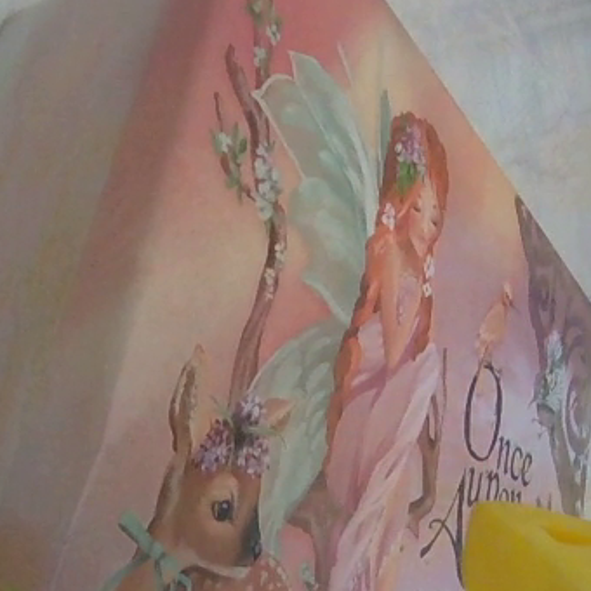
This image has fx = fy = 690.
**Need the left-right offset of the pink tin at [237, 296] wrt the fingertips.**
0.4cm to the right

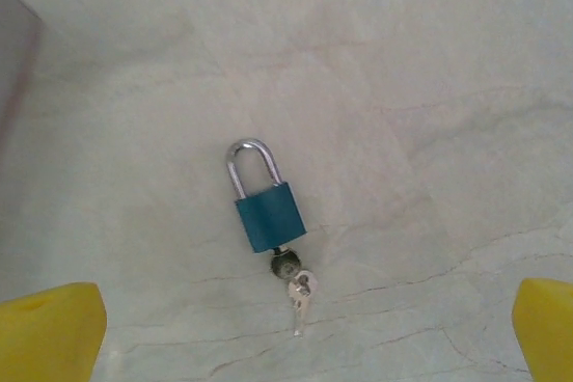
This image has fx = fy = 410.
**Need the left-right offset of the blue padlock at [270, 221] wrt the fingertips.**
1.5cm to the left

